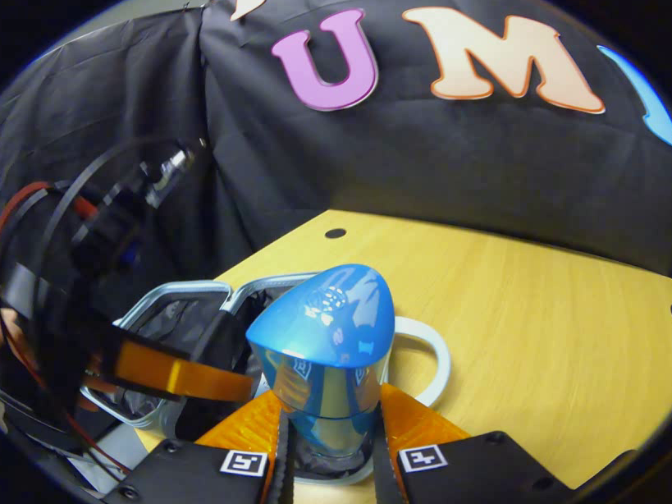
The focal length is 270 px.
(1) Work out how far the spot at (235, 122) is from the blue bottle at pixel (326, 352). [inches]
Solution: Close to 34.7 in.
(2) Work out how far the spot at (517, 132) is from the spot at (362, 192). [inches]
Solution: Close to 16.3 in.
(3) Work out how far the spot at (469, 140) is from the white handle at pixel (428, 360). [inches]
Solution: Close to 17.9 in.
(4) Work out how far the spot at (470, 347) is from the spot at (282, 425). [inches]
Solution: Close to 11.4 in.
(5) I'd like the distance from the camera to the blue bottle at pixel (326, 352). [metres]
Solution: Around 0.063 m.
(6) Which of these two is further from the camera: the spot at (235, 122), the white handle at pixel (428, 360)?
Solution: That would be the spot at (235, 122).
